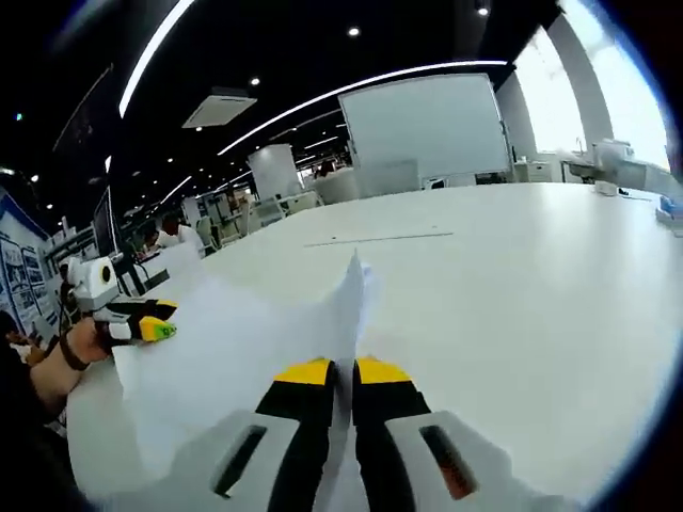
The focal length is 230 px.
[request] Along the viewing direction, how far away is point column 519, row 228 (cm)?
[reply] 27.9 cm
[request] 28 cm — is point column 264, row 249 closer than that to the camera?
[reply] nope
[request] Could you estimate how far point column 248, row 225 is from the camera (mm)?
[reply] 2299 mm
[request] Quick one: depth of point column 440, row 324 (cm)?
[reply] 16.0 cm
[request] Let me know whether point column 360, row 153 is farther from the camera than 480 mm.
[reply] yep
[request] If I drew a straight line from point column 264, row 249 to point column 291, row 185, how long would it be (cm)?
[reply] 541.3 cm
